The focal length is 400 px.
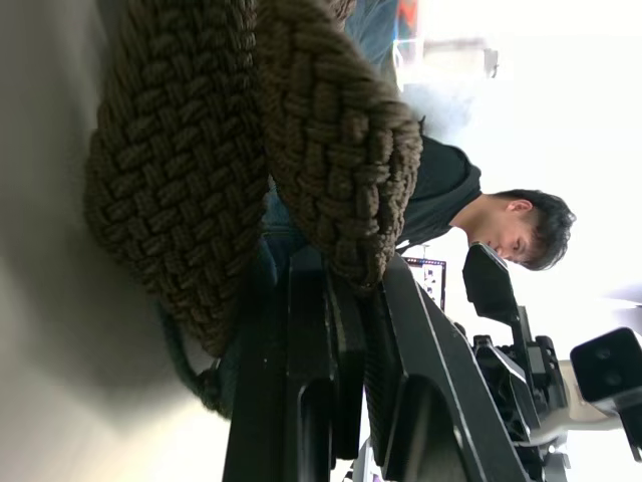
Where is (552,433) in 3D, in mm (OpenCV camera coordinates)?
(150, 124, 242)

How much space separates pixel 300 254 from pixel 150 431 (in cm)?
6.2

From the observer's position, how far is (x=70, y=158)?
0.071 meters

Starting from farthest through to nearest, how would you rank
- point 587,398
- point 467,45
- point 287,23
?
point 467,45
point 587,398
point 287,23

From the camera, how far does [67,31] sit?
2.78 inches

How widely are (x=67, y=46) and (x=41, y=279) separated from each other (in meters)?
0.042

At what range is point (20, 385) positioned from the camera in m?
0.067

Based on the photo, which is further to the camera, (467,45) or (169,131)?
(467,45)

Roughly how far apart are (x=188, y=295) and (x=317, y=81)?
1.81 inches

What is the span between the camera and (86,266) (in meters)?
0.074

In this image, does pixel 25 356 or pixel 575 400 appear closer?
pixel 25 356

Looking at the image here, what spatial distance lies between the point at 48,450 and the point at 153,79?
7.1cm

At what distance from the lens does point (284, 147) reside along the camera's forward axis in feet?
0.216

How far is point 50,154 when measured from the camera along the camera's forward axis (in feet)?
0.223

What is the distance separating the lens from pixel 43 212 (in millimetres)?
67

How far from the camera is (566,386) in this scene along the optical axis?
0.805 feet

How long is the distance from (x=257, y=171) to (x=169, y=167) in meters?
0.016

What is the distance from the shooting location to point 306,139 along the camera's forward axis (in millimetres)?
63

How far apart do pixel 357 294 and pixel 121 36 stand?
61mm

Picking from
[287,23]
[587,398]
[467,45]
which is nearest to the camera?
[287,23]

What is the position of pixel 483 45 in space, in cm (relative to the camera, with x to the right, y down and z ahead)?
(35.3, -40.7, 81.6)

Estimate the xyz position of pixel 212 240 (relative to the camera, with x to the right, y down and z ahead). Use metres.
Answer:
(-0.019, 0.000, 0.073)

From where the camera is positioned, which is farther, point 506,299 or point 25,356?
point 506,299
